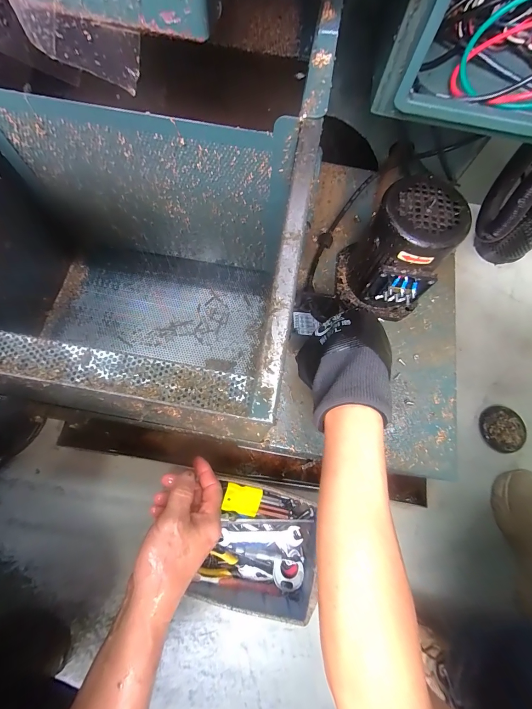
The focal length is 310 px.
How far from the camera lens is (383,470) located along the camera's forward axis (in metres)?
0.245

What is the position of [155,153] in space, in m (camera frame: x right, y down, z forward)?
(-0.105, -0.191, 0.296)

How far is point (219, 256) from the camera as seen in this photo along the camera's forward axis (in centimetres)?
44.1

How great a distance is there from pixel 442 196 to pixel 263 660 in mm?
754

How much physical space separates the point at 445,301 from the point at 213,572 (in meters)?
0.596

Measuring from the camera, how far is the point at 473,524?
23.41 inches

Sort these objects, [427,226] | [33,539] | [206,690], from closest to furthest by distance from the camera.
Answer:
[427,226] → [206,690] → [33,539]

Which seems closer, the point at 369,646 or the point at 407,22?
the point at 369,646

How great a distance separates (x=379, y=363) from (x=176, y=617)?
588 millimetres

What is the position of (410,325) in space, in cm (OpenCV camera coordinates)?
(21.5, -4.3, 46.4)

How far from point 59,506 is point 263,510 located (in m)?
0.390

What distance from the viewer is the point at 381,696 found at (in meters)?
0.196

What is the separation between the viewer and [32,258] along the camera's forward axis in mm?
410

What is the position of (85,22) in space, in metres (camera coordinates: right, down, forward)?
(-0.140, -0.258, 0.242)

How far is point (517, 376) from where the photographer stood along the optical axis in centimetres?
69.9

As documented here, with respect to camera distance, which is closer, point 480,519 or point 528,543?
point 528,543

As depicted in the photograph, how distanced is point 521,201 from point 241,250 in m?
0.405

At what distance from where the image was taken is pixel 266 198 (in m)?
0.327

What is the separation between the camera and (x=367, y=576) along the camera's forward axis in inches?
8.70

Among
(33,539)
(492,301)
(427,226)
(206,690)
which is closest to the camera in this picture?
(427,226)

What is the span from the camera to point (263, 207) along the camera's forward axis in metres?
0.340

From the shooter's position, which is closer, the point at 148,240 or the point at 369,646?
the point at 369,646

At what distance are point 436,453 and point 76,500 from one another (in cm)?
63.5
